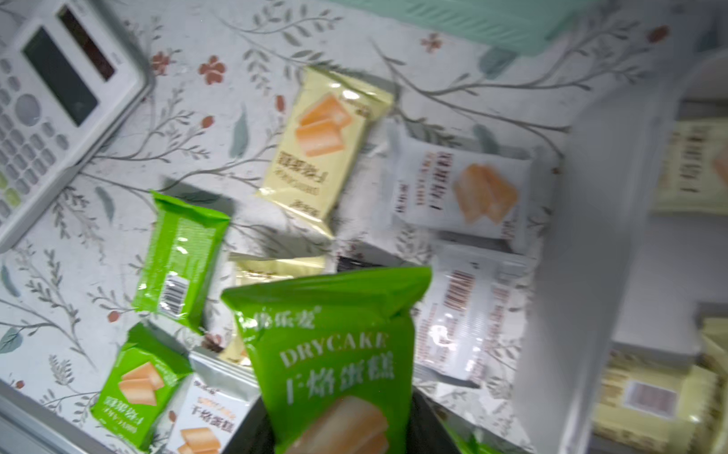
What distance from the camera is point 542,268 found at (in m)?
0.176

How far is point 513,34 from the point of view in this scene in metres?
0.158

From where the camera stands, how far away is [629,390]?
16.3 cm

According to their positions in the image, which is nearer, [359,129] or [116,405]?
[359,129]

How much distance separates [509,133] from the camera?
0.574 feet

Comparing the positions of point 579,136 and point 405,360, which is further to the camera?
point 579,136

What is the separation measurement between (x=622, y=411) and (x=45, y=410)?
390 millimetres

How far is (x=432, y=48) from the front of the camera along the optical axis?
0.575 ft

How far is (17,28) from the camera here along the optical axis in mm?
192

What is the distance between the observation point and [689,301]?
0.172 meters

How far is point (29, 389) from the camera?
0.704 feet

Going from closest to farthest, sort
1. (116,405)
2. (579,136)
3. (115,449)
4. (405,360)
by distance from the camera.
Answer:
(405,360) → (579,136) → (116,405) → (115,449)

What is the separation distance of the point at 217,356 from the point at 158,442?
9.3cm

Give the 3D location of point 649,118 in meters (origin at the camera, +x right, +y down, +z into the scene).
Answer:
(0.104, -0.037, 0.119)

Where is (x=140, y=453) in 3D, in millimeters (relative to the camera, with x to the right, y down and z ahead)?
(-169, 160, 212)

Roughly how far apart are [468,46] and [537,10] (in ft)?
0.130

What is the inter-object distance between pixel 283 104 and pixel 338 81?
0.040 m

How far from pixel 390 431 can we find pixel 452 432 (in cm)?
15.0

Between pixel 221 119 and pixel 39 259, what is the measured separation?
0.172 m

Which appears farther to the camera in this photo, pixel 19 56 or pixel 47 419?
pixel 47 419

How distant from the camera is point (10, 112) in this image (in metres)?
0.182

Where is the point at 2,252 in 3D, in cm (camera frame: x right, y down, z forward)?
(-26.1, 1.8, 19.9)

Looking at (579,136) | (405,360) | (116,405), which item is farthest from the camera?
(116,405)
